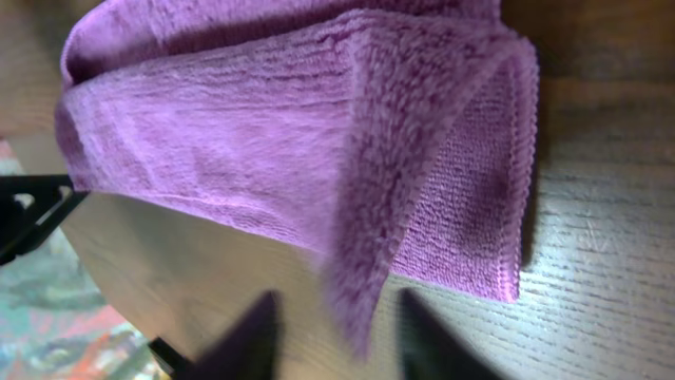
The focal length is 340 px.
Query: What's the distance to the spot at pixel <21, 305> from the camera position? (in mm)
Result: Around 970 millimeters
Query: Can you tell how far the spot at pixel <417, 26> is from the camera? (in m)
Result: Around 0.079 meters
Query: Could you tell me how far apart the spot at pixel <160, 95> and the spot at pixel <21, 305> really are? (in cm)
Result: Around 121.3 centimeters
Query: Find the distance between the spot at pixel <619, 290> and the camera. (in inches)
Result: Around 3.7 inches
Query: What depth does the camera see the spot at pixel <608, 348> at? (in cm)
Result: Around 10.2 centimeters
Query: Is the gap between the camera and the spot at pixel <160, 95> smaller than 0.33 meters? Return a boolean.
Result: True
